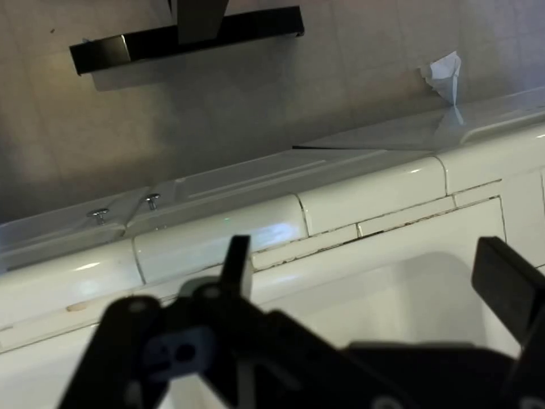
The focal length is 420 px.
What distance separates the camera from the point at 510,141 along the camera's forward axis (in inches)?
17.45

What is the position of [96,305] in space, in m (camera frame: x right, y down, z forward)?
(-0.157, 0.090, 0.377)

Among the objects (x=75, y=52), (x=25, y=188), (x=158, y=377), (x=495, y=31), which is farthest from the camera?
(x=495, y=31)

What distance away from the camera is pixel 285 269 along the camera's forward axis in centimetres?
40.8

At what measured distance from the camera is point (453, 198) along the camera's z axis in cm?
43.6

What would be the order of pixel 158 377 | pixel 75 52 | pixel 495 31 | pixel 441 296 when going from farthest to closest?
pixel 495 31, pixel 75 52, pixel 441 296, pixel 158 377

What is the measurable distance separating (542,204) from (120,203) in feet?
1.84

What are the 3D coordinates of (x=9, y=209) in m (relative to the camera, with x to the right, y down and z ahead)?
(-0.525, 0.010, 0.852)

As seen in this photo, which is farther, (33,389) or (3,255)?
(3,255)

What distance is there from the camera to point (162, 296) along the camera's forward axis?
1.270 ft

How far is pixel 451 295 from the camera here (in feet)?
1.72

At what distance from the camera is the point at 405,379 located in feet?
0.28

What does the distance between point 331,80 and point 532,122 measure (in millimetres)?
540

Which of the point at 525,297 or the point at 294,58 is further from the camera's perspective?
the point at 294,58

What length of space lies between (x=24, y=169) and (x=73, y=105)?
0.524 feet

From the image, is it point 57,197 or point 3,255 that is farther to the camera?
point 57,197

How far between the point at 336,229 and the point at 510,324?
282mm

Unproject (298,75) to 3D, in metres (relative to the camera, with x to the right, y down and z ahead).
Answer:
(0.060, -0.289, 0.934)

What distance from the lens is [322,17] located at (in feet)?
3.04

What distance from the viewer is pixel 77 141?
33.92 inches

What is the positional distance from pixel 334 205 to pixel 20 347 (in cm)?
30.8

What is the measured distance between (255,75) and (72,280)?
0.66 m

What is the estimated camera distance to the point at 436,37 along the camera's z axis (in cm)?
99.0
